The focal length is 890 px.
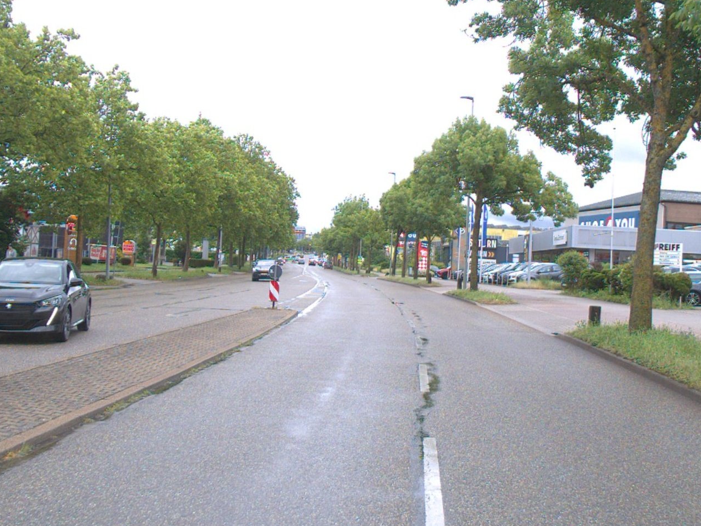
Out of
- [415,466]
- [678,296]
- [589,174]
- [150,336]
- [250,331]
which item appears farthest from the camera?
[678,296]

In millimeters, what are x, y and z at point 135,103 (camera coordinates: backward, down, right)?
(-46511, -7981, -11298)

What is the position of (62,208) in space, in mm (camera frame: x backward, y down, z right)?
(-47058, -2764, -15343)

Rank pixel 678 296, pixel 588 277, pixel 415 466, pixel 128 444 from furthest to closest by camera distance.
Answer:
pixel 588 277
pixel 678 296
pixel 128 444
pixel 415 466

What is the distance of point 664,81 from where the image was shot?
16711 millimetres

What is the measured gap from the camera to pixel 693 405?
10.3 metres

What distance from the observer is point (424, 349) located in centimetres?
1635

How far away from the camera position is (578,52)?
67.2 ft

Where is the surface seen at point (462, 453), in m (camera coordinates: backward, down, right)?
(-7.35, 1.49, 0.92)

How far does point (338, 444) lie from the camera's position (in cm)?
760

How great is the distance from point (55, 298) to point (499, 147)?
28.0 meters

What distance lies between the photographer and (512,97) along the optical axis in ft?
67.7

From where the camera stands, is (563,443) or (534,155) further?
(534,155)

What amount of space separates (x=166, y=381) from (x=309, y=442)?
3.87 m

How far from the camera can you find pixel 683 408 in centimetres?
1000

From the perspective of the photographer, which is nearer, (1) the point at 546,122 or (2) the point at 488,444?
(2) the point at 488,444

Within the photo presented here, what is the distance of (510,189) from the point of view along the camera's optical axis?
43.5m

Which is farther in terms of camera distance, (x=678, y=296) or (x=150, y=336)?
(x=678, y=296)

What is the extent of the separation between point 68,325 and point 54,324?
0.88 feet

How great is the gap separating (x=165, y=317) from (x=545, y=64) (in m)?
10.9

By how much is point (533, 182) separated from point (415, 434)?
112 feet

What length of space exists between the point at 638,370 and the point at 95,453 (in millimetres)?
9423

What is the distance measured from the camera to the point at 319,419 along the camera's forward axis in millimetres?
8806
